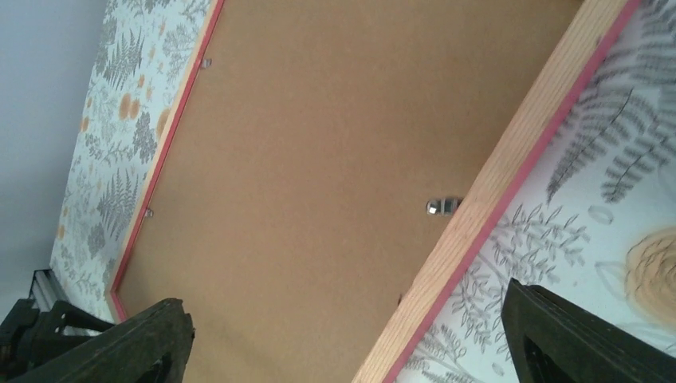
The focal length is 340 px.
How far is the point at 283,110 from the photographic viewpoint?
26.3cm

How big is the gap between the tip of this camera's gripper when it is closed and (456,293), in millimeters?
103

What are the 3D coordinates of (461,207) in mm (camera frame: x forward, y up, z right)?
(161, -6, 57)

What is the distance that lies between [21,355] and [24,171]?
0.482 m

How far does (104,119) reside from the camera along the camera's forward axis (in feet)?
1.811

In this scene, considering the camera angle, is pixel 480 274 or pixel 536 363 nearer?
pixel 536 363

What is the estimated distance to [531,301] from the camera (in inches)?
3.22

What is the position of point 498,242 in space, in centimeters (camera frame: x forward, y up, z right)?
(16.8, -2.3, 7.9)

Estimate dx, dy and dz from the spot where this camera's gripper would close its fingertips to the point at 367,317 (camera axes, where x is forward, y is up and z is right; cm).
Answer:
(10.6, -3.9, 1.5)

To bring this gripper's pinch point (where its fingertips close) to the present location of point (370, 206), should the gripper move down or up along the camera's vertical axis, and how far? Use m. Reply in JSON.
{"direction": "up", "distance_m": 0.027}

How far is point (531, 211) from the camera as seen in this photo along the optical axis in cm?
16.1

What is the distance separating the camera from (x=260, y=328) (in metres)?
0.252

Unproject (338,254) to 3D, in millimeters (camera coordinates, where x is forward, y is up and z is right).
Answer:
(219, -38, -1)

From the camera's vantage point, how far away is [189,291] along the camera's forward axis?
31.6cm

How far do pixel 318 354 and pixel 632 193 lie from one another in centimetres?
18.7

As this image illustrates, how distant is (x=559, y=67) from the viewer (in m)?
0.145

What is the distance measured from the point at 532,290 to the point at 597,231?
0.282ft

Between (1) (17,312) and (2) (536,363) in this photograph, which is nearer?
(2) (536,363)

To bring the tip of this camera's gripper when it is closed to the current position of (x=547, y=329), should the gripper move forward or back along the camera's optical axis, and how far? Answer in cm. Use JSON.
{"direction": "back", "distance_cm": 1.9}

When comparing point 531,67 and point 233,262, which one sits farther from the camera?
point 233,262

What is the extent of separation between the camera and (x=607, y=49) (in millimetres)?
146

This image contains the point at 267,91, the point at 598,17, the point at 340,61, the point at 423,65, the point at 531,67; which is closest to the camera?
the point at 598,17

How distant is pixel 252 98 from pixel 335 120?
96 mm

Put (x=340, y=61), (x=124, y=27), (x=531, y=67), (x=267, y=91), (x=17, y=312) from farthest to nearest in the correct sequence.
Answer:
(x=124, y=27) > (x=17, y=312) > (x=267, y=91) > (x=340, y=61) > (x=531, y=67)

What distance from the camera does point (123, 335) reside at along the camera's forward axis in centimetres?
6.9

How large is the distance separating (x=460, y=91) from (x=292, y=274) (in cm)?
15.9

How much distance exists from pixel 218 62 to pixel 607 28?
30.1 centimetres
